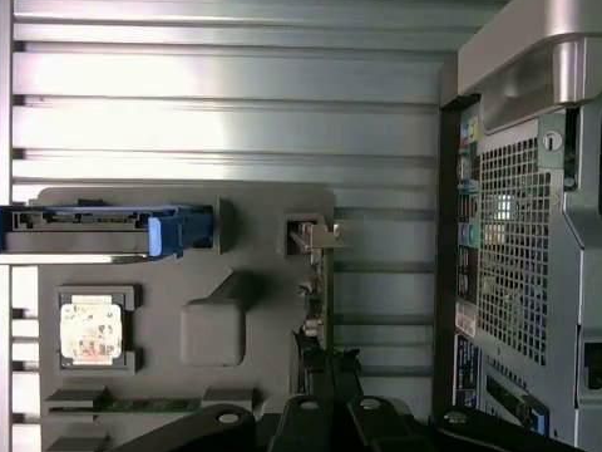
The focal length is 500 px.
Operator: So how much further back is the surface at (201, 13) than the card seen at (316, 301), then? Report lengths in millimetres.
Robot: Approximately 66 mm
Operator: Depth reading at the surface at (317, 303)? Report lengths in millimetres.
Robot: Approximately 298 mm
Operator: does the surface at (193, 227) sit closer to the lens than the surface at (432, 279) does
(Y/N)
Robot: Y
